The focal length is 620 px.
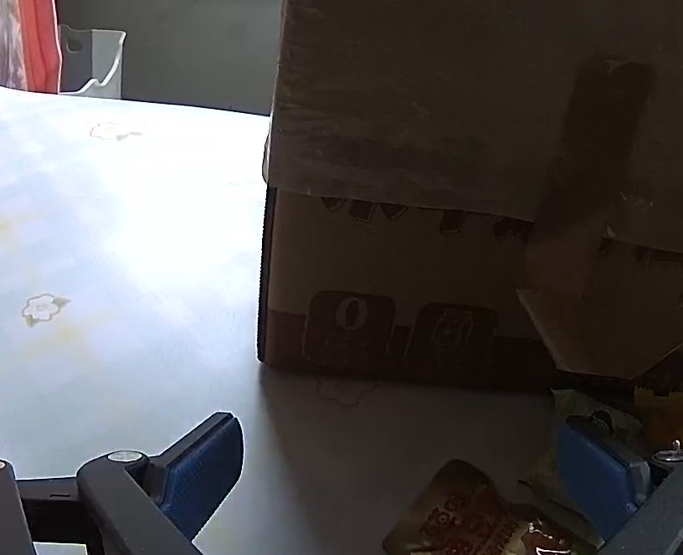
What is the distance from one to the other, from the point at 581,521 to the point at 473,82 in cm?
18.2

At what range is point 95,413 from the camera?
0.252 metres

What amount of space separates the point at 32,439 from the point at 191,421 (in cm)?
7.1

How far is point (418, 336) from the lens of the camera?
0.881ft

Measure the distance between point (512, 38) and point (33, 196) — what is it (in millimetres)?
317

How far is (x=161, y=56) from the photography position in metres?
1.428

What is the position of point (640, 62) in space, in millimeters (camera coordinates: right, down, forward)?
(100, -73, 185)

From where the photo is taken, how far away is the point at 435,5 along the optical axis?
0.588 feet

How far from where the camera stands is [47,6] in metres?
0.686

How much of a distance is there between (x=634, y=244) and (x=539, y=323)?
5.5cm

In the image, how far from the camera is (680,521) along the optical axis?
0.235 feet

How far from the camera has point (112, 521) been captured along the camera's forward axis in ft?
0.254

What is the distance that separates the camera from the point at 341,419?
0.887 ft

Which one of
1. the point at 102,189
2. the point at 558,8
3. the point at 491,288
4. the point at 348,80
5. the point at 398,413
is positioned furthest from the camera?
the point at 102,189

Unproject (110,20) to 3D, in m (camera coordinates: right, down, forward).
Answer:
(-0.566, -0.611, 1.346)

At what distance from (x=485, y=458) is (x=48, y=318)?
0.220m

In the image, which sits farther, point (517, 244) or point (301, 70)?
point (517, 244)

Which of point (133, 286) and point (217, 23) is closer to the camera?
point (133, 286)

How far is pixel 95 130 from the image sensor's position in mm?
450

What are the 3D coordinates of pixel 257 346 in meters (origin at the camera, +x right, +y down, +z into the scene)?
(-0.038, 0.031, 0.279)

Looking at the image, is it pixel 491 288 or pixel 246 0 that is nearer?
pixel 491 288

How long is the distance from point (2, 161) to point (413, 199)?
32.6 cm

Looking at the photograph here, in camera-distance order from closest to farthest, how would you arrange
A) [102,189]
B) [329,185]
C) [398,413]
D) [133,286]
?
[329,185] → [398,413] → [133,286] → [102,189]
